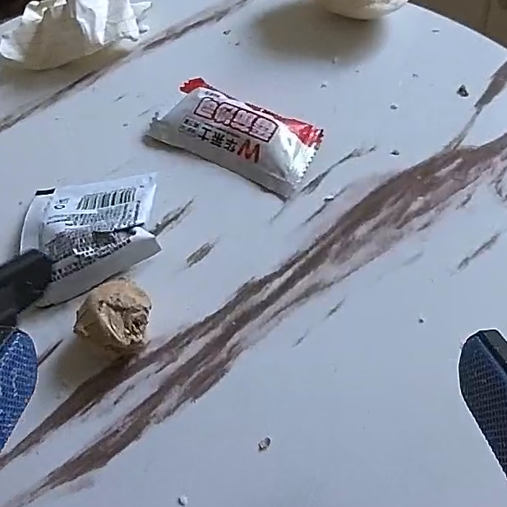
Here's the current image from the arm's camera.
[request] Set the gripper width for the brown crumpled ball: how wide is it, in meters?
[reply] 0.024 m.
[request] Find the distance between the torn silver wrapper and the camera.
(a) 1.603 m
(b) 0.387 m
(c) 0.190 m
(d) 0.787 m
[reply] c
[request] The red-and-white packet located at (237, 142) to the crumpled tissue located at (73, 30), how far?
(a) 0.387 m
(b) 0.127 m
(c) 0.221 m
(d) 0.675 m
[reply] b
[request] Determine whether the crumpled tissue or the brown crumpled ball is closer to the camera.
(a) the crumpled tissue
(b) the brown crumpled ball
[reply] b
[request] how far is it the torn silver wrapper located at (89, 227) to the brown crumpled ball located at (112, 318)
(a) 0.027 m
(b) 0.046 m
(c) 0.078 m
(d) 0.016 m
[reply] b
